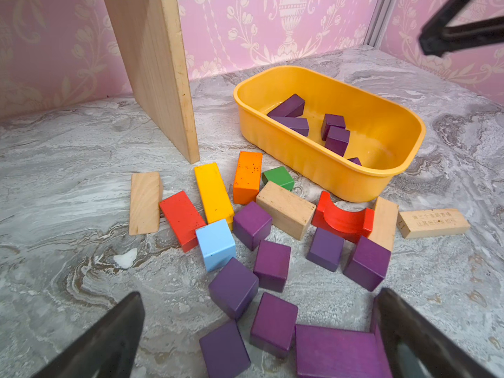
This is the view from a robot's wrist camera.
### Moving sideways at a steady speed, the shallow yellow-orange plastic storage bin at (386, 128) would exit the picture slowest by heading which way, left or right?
left

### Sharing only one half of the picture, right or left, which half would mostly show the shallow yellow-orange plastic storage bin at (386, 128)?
right

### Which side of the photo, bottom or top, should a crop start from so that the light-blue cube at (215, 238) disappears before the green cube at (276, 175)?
bottom

